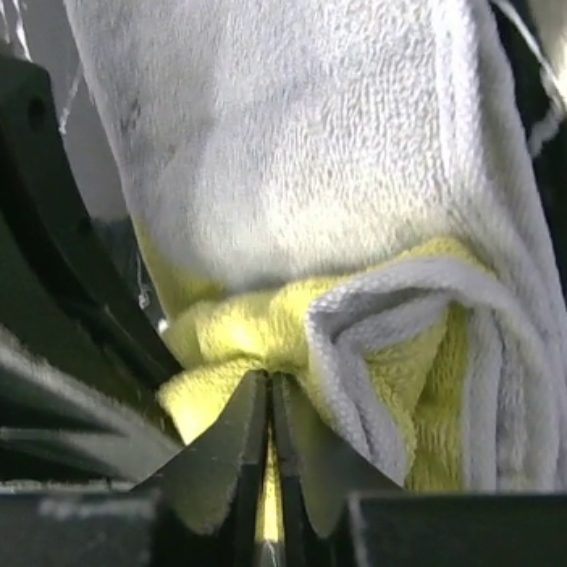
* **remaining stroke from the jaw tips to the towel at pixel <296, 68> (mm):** 48
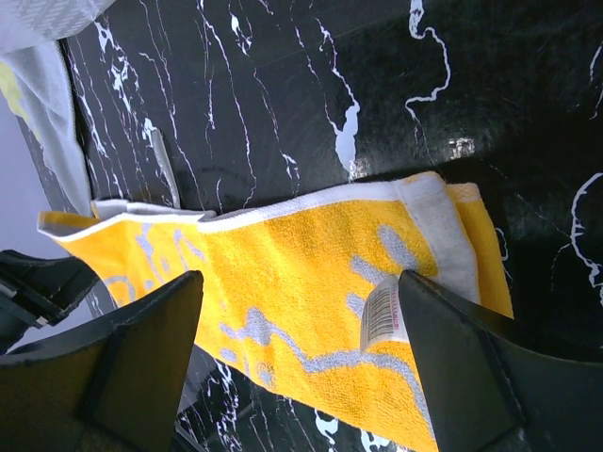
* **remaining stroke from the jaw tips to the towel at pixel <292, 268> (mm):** 26
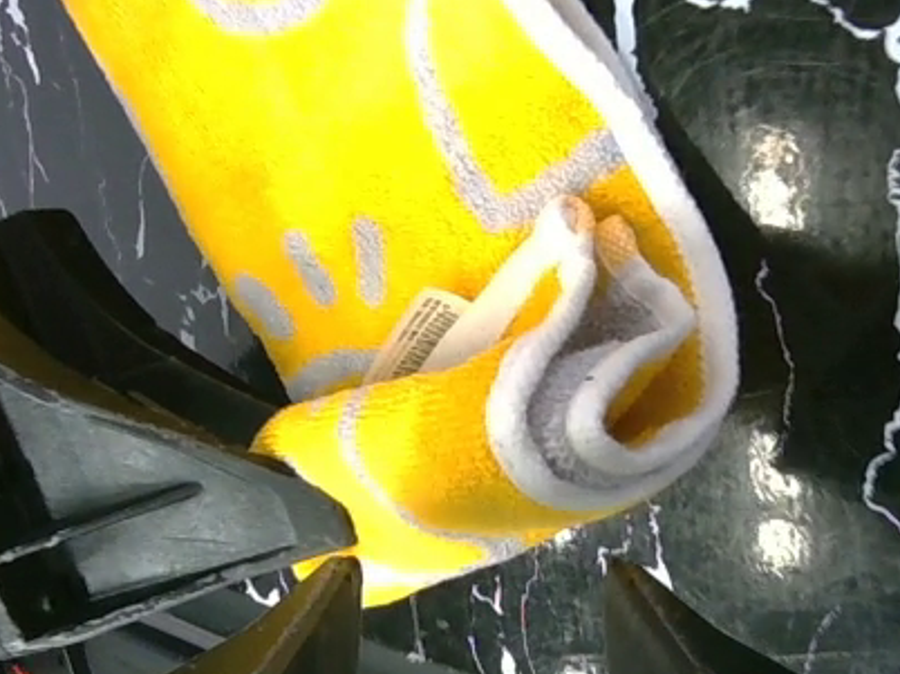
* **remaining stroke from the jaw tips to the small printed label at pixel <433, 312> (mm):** 67
